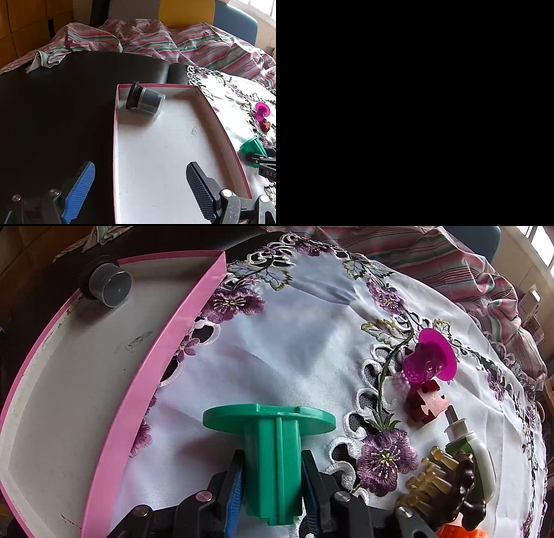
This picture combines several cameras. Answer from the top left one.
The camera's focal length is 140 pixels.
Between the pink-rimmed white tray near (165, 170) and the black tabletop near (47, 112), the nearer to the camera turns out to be the pink-rimmed white tray.
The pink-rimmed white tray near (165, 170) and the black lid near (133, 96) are 13.7 cm apart.
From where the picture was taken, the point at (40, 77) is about 40.0 cm away.
